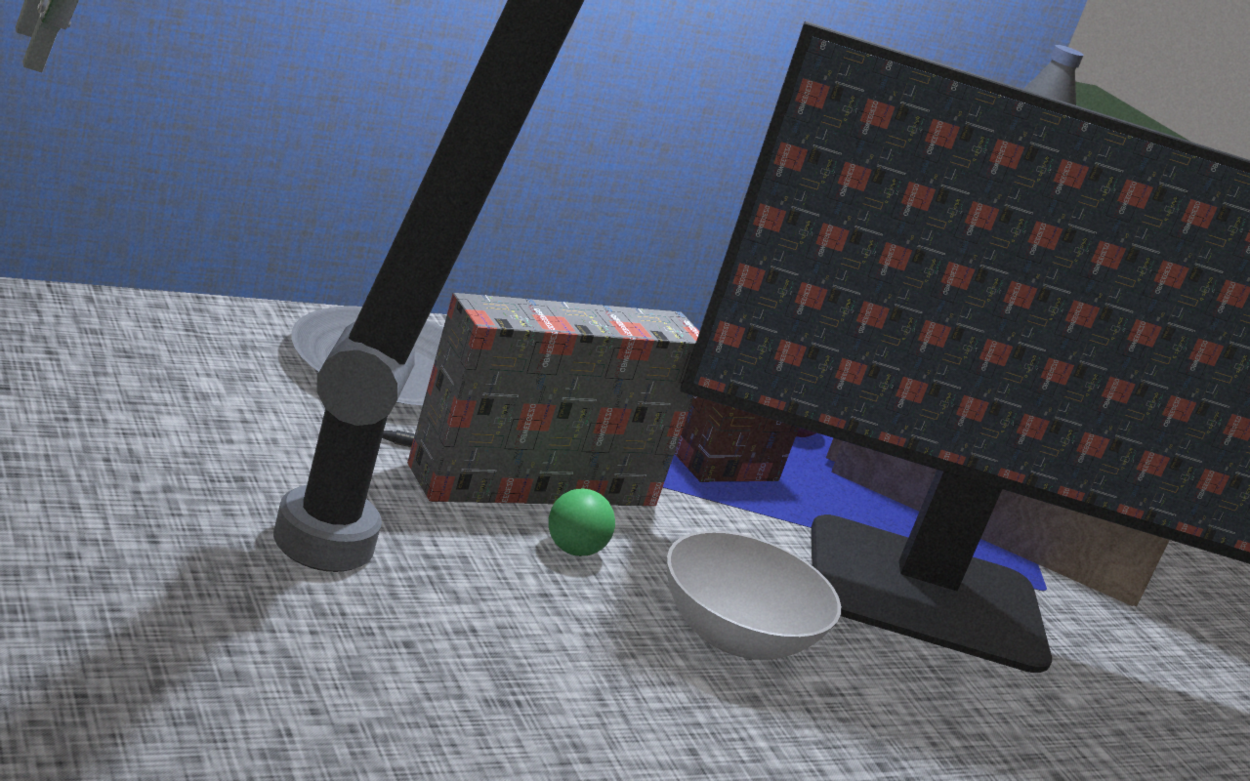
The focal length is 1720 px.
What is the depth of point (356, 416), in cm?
127.5
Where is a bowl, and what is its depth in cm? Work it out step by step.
Location: (749, 595)
Edges: (667, 570), (833, 625)
Size in the image = √((833 − 667)² + (625 − 570)²) = 175 px
Actual size ≈ 14.2 cm
Depth = focal length × actual size ÷ size in the image = 1720 × 14.2 ÷ 175 = 139.6 cm
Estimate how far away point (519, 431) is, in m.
1.47
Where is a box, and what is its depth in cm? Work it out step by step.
Location: (552, 401)
Edges: (425, 395), (685, 417)
Size in the image = √((685 − 425)² + (417 − 395)²) = 261 px
Actual size ≈ 23.4 cm
Depth = focal length × actual size ÷ size in the image = 1720 × 23.4 ÷ 261 = 154.2 cm
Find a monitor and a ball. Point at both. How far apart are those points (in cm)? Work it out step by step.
Monitor: pixel (987, 324), depth ≈ 145.8 cm
Ball: pixel (581, 522), depth ≈ 142.5 cm
Gap in the image plane ≈ 38.1 cm
Depth gap = 145.8 − 142.5 = 3.3 cm
Distance = √(gap in the image plane² + depth gap²) = √(38.1² + 3.3²) = 38.2 cm
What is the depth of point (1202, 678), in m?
1.58
